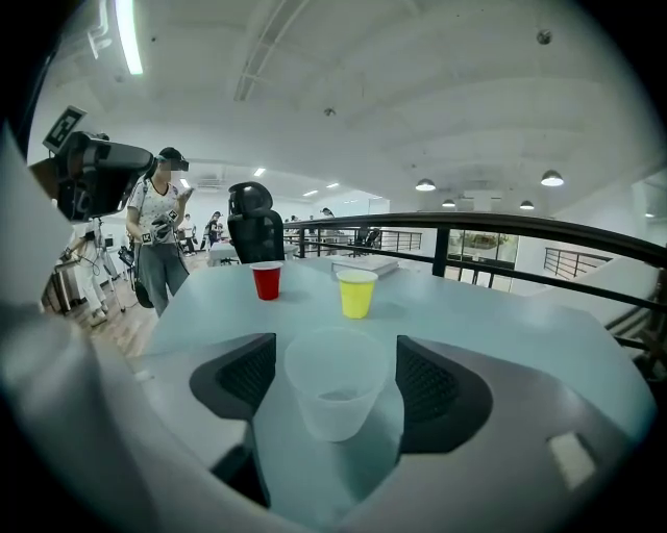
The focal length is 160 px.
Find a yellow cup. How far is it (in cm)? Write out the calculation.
Position in the image: (356, 293)
Edge pixels: (340, 294), (372, 294)
Span in the image = 372 − 340 = 32 px
Real span ≈ 5.8 cm
Distance from the camera = focal length × real span / span in the image = 160 × 5.8 / 32 = 29.0 cm
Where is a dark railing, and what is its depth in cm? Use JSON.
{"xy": [479, 224], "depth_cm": 54.1}
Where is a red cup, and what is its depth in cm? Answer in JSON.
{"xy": [268, 280], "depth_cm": 33.6}
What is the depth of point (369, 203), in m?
5.854
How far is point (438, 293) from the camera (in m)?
0.409
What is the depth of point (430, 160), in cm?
393.1
